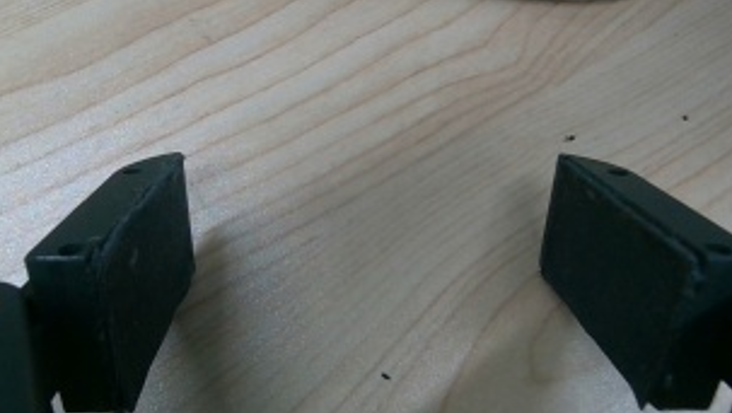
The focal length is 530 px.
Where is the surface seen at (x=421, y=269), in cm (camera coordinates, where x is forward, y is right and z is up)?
(10.6, 1.1, -1.3)

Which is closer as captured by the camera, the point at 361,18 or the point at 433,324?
the point at 433,324

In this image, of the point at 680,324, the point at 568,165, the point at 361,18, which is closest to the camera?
the point at 680,324

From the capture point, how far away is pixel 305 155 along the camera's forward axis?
0.115 metres

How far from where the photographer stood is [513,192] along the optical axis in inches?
4.52

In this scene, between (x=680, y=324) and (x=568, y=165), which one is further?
(x=568, y=165)

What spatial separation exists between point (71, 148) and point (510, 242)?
3.80 inches

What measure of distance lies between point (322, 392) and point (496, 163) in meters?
0.061

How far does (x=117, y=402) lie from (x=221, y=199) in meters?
0.049

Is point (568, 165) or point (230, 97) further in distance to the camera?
point (230, 97)

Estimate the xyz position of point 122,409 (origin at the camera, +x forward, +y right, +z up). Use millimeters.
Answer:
(69, -33, -28)

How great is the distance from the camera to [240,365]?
95 millimetres

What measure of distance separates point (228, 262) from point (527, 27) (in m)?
0.094

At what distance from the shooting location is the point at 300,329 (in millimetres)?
99

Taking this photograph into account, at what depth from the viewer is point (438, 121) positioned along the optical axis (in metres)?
0.121

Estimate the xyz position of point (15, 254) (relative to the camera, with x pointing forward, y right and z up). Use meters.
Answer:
(0.100, -0.070, -0.010)

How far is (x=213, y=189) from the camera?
0.110m

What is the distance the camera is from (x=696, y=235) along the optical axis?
0.064 meters

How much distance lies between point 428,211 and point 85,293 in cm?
6.9

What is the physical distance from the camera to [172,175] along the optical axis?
0.287 feet

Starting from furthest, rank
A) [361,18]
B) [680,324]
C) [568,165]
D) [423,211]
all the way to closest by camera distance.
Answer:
[361,18], [423,211], [568,165], [680,324]

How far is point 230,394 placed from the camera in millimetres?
93

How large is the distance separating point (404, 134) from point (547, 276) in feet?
0.140
